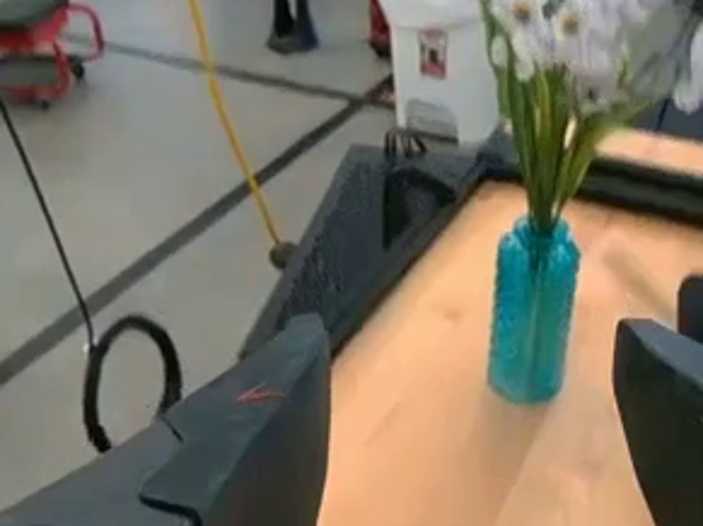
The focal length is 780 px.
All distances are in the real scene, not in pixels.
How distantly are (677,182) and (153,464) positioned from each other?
0.788 m

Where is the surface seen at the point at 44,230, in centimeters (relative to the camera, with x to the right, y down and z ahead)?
(-94.3, -10.3, 248.7)

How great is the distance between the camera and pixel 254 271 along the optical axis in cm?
227.4

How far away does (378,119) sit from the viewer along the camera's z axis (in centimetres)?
306.2

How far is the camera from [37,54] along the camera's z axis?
3.398m

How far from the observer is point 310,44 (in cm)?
373.2

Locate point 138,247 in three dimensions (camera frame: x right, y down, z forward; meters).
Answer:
(-0.630, -0.049, 2.392)

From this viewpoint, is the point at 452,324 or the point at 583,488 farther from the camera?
the point at 452,324

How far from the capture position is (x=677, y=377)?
0.086 m

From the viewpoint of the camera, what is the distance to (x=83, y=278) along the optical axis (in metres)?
2.272

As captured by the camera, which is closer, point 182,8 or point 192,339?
point 192,339

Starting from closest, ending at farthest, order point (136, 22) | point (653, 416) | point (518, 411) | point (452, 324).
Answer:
point (653, 416) → point (518, 411) → point (452, 324) → point (136, 22)

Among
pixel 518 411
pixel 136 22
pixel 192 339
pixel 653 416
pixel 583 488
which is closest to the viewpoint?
pixel 653 416

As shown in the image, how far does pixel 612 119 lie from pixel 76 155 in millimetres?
2744

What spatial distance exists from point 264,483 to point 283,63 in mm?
3596

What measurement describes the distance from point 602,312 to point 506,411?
0.144 meters

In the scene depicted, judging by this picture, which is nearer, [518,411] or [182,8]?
[518,411]

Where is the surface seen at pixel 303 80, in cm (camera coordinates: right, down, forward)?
(-20.2, -78.8, 337.5)

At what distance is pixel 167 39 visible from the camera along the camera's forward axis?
375.3 centimetres

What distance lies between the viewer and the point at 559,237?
499 mm

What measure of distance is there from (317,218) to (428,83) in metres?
1.639

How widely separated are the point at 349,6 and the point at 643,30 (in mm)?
4039

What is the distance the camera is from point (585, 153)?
1.443 feet
